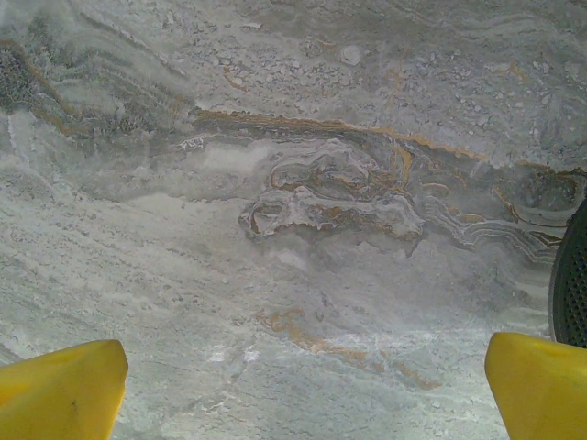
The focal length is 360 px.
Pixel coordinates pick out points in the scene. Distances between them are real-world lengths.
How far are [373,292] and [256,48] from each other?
0.15 meters

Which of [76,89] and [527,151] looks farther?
[527,151]

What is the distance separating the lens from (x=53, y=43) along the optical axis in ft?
0.59

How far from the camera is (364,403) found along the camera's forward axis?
8.91 inches

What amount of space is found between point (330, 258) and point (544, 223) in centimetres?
13.1

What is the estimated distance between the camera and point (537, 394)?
76mm

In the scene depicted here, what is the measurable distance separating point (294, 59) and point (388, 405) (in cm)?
21.5

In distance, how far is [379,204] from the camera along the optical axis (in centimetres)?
20.5

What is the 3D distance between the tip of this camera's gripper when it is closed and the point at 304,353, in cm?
13.2

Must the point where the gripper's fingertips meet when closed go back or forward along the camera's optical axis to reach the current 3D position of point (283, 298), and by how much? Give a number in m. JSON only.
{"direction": "forward", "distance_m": 0.118}

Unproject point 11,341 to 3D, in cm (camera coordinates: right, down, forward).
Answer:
(-16.4, 6.9, 20.3)

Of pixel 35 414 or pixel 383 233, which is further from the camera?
pixel 383 233

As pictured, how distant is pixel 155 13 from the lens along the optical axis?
0.18 metres

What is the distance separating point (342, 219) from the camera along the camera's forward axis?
8.08 inches

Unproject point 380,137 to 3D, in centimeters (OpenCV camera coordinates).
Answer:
(4.5, -4.6, 19.9)

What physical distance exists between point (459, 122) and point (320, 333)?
5.74 inches

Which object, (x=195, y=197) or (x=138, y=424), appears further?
(x=138, y=424)

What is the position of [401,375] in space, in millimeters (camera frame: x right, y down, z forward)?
(65, 97, 225)

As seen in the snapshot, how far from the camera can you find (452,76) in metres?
0.20

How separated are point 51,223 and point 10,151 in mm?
42

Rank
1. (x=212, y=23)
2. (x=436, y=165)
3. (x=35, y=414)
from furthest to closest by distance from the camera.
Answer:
(x=436, y=165) > (x=212, y=23) > (x=35, y=414)

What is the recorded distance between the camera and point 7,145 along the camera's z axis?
186 millimetres

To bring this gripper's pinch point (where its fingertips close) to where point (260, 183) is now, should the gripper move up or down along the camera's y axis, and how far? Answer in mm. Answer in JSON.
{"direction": "up", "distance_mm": 55}

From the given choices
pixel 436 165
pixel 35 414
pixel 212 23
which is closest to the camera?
pixel 35 414

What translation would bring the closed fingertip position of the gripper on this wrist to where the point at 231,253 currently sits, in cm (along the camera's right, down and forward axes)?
(-3.9, -1.6, 11.1)

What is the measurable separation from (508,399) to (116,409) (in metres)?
0.10

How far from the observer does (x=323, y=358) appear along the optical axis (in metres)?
0.22
